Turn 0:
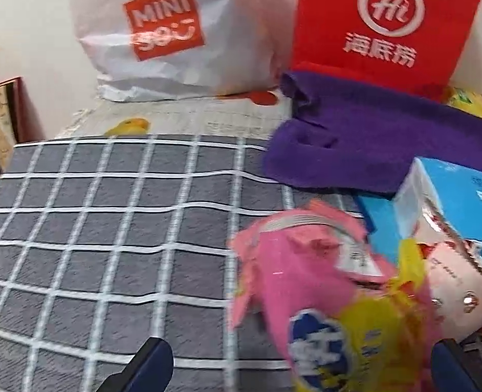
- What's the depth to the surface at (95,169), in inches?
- approximately 10.5 inches
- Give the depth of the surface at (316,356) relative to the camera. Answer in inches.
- approximately 4.0 inches
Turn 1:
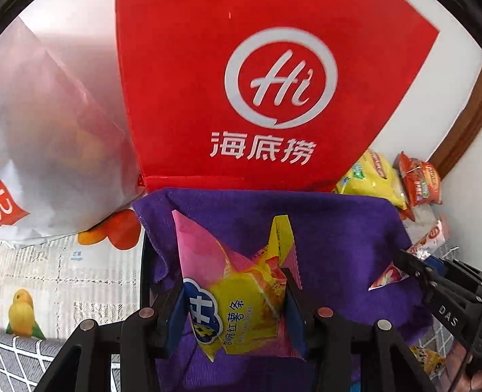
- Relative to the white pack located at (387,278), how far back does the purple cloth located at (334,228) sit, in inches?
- approximately 2.5 inches
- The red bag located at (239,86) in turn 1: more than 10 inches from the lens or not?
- no
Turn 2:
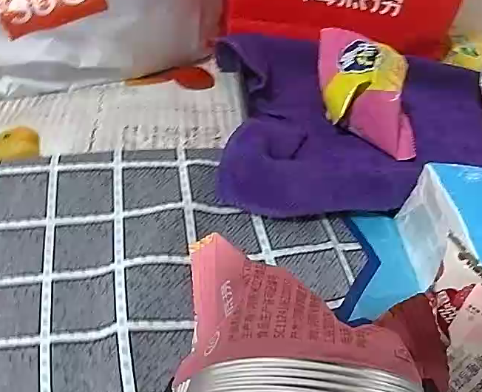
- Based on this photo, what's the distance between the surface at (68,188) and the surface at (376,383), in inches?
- approximately 9.3 inches
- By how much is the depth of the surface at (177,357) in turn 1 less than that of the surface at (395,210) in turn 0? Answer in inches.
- 4.7 inches
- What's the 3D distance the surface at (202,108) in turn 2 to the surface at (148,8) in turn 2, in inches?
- approximately 3.8 inches
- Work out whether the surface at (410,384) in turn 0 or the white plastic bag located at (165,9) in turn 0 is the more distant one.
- the white plastic bag located at (165,9) in turn 0
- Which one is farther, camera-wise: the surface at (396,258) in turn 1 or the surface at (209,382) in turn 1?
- the surface at (396,258) in turn 1
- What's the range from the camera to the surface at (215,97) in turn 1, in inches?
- approximately 5.3 inches
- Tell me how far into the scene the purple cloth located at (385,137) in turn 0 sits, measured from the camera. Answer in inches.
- approximately 13.1 inches
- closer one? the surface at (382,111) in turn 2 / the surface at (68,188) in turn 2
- the surface at (68,188) in turn 2
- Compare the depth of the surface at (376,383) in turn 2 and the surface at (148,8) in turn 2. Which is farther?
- the surface at (148,8) in turn 2
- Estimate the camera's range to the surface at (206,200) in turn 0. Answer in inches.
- approximately 9.5 inches
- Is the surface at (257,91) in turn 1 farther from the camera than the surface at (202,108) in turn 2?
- no
